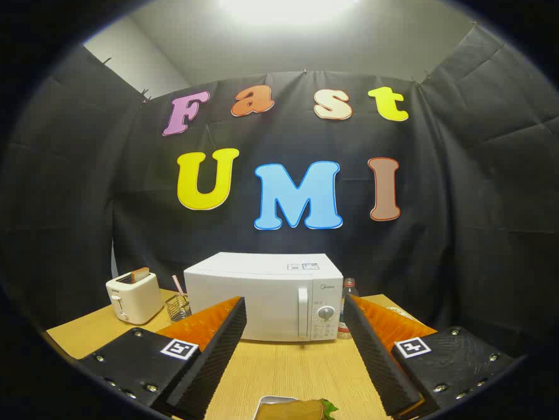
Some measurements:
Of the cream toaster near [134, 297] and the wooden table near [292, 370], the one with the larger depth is the cream toaster.
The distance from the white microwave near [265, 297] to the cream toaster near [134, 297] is 418 mm.
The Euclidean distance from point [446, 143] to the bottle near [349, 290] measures 908 mm.
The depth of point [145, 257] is 847 mm.
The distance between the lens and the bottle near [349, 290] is 461 mm.
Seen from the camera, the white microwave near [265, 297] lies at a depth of 439 mm.
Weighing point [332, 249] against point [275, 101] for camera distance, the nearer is point [332, 249].
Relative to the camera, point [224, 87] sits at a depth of 959 mm.
